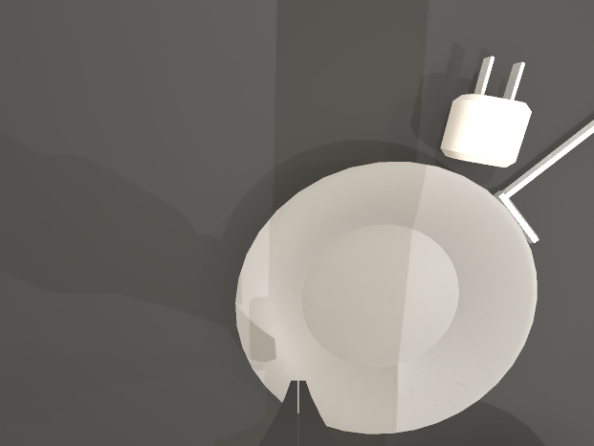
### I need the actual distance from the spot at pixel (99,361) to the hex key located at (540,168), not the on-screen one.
241 mm

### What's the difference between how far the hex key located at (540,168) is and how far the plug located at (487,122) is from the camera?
25 mm

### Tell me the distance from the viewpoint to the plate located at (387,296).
194 mm

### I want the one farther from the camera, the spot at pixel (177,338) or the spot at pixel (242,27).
The spot at pixel (177,338)

